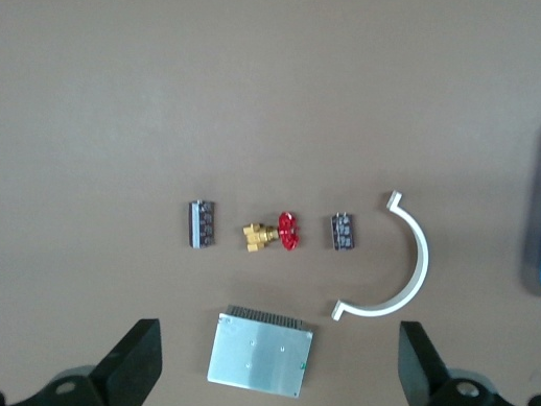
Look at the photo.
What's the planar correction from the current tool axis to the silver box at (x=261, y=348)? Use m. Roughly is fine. Left: 0.05 m; down: 0.19 m
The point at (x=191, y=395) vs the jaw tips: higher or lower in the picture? Lower
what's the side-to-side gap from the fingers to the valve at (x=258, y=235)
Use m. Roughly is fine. Left: 0.05 m
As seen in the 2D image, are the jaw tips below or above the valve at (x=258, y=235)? Below
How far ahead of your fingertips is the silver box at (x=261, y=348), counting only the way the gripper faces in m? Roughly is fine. Roughly 0.37 m
